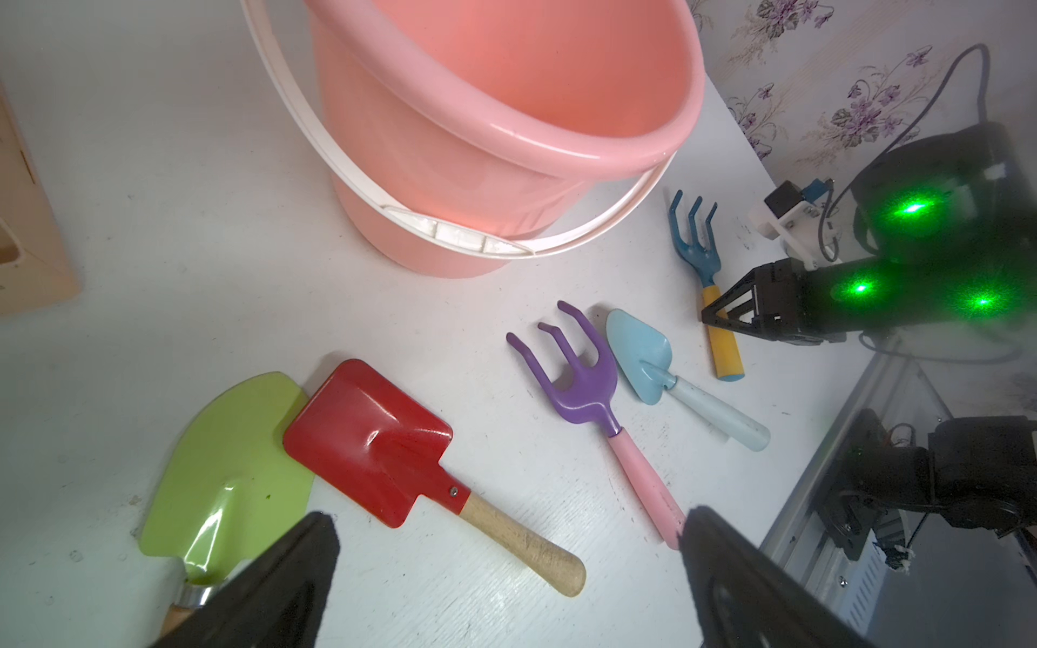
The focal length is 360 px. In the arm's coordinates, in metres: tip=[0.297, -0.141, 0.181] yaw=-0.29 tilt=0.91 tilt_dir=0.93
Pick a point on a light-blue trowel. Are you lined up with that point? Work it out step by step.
Light-blue trowel: pixel (642, 352)
Going straight down, the gripper lands at: (410, 494)
Error right in the picture ≈ 0.213 m
Error up in the picture ≈ 0.114 m
Picture right, in the arm's axes = (cos(yaw), sin(yaw)) = (cos(-0.29), sin(-0.29)) = (0.958, -0.286)
Picture up, in the arm's axes = (-sin(yaw), cos(yaw)) = (0.286, 0.958)
Move = error right · picture right + error up · picture up = 0.213 · (0.958, -0.286) + 0.114 · (0.286, 0.958) = (0.237, 0.048) m
New position = tip + move = (0.297, -0.141) + (0.237, 0.048) = (0.534, -0.093) m
Length of the move = √(0.237² + 0.048²) = 0.242 m
Lined up (within 0.02 m)? 0.242 ≥ 0.02, so no
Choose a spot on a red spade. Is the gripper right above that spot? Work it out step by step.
Red spade: pixel (365, 437)
Going straight down, the gripper lands at: (410, 494)
Error right in the picture ≈ -0.033 m
Error up in the picture ≈ 0.032 m
Picture right, in the arm's axes = (cos(yaw), sin(yaw)) = (cos(-0.29), sin(-0.29)) = (0.958, -0.286)
Picture up, in the arm's axes = (-sin(yaw), cos(yaw)) = (0.286, 0.958)
Move = error right · picture right + error up · picture up = -0.033 · (0.958, -0.286) + 0.032 · (0.286, 0.958) = (-0.022, 0.040) m
New position = tip + move = (0.297, -0.141) + (-0.022, 0.040) = (0.275, -0.101) m
Length of the move = √((-0.022)² + 0.040²) = 0.046 m
Lined up (within 0.02 m)? 0.046 ≥ 0.02, so no
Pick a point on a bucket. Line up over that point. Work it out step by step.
Bucket: pixel (498, 104)
Going straight down, the gripper lands at: (410, 494)
Error right in the picture ≈ -0.010 m (measured in the arm's xy plane; from this camera angle, the point appears right of the landing spot)
Error up in the picture ≈ 0.121 m
Picture right, in the arm's axes = (cos(yaw), sin(yaw)) = (cos(-0.29), sin(-0.29)) = (0.958, -0.286)
Picture up, in the arm's axes = (-sin(yaw), cos(yaw)) = (0.286, 0.958)
Move = error right · picture right + error up · picture up = -0.010 · (0.958, -0.286) + 0.121 · (0.286, 0.958) = (0.025, 0.119) m
New position = tip + move = (0.297, -0.141) + (0.025, 0.119) = (0.322, -0.022) m
Length of the move = √(0.025² + 0.119²) = 0.122 m
Lined up before moving (within 0.02 m)? 0.122 ≥ 0.02, so no
